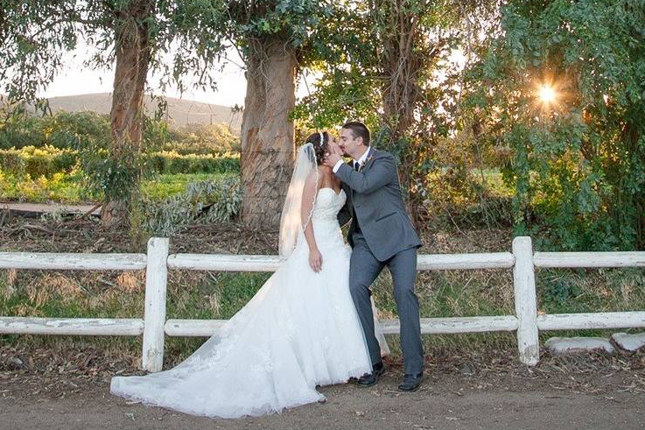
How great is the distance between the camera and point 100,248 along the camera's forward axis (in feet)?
33.6

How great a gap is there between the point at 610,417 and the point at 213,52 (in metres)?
6.40

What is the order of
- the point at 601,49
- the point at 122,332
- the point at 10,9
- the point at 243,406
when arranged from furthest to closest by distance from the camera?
1. the point at 10,9
2. the point at 601,49
3. the point at 122,332
4. the point at 243,406

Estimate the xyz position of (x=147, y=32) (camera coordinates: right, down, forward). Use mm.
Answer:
(-2386, -2482, 10130)

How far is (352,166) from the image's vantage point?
6159 mm

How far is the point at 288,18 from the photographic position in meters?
9.63

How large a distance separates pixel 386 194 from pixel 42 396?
2.98m

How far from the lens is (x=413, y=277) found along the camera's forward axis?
5.75 m

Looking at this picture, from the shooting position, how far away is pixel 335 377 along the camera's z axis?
5.66 meters

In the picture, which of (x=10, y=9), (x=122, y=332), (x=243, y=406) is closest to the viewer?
(x=243, y=406)

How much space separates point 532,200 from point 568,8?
292 cm

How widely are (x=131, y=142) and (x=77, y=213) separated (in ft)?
9.20

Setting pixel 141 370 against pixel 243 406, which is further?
pixel 141 370

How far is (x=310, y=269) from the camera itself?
5.87 meters

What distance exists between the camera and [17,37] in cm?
935

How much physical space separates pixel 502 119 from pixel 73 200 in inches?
610

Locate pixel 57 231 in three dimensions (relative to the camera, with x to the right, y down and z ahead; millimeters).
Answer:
(-3891, 244, 10931)

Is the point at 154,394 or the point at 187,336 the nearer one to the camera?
the point at 154,394

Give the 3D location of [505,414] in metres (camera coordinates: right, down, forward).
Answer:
(1.25, 1.36, 5.21)

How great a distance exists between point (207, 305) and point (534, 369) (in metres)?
3.57

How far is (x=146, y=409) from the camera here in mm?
5186

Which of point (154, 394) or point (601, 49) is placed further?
point (601, 49)

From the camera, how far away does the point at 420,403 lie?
5434mm
